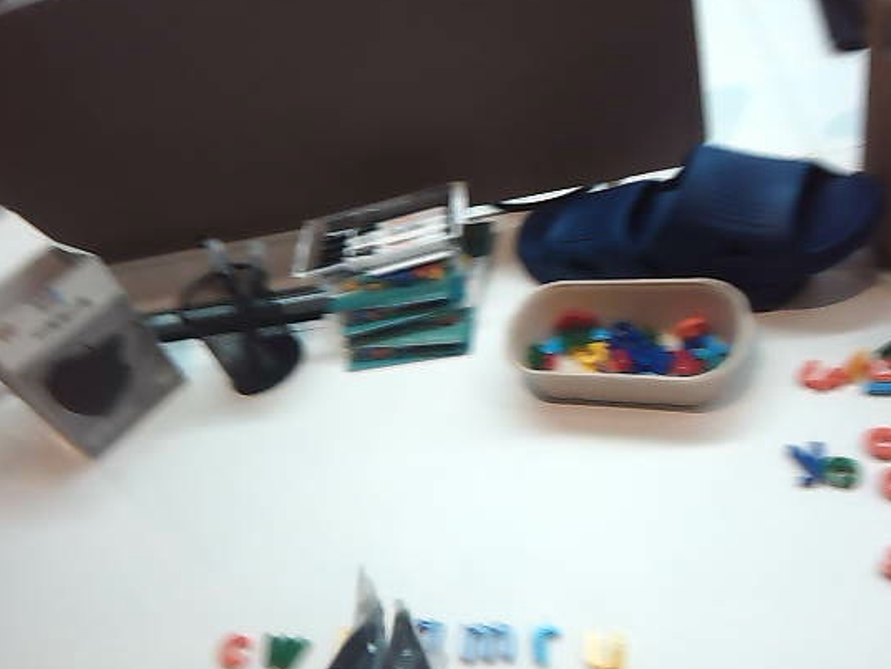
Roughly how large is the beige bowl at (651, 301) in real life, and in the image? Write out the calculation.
True span: about 18.9 cm
Edges: (508, 342), (750, 342)
Span in pixels = 750 - 508 = 242 px
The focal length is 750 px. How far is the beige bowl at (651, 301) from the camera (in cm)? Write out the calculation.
Depth = focal length * true span / span in pixels = 750 * 18.9 / 242 = 58.6 cm
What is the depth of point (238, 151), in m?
0.819
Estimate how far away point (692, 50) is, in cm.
68.3
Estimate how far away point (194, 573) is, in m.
0.610
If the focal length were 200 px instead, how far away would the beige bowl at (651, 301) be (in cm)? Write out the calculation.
Depth = focal length * true span / span in pixels = 200 * 18.9 / 242 = 15.6 cm
